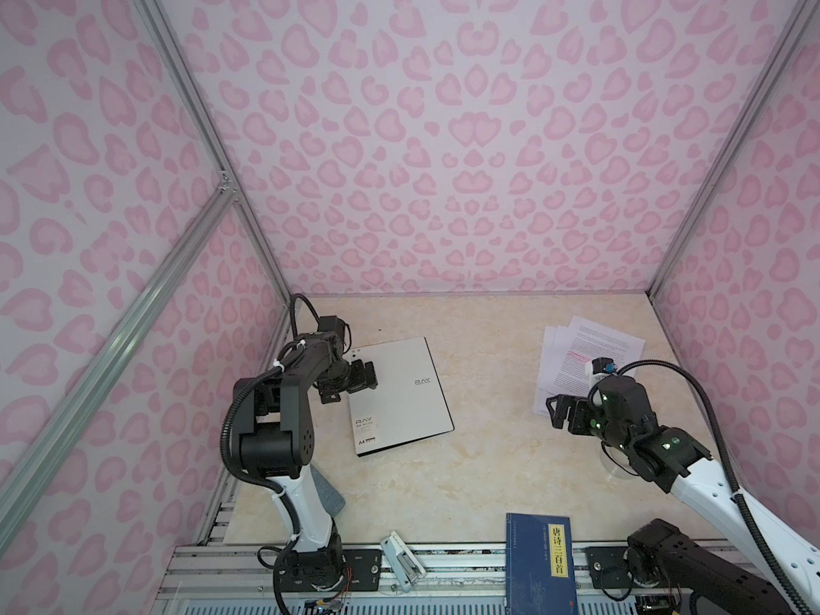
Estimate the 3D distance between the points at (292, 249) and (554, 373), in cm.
82.7
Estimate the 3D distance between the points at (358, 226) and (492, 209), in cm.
37.3
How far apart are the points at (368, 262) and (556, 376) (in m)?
0.640
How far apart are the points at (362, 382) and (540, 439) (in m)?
0.446
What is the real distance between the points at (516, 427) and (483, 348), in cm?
25.3
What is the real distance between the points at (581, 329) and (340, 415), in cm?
73.0
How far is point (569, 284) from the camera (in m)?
1.251
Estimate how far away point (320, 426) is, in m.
0.942
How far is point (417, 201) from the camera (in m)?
1.015
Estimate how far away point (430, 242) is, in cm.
111.6
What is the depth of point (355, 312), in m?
1.176
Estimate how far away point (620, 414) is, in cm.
60.6
